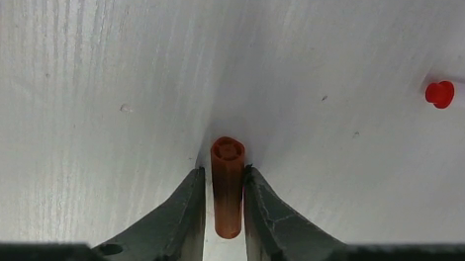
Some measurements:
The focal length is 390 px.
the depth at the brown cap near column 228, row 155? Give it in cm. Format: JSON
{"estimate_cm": 13.9}
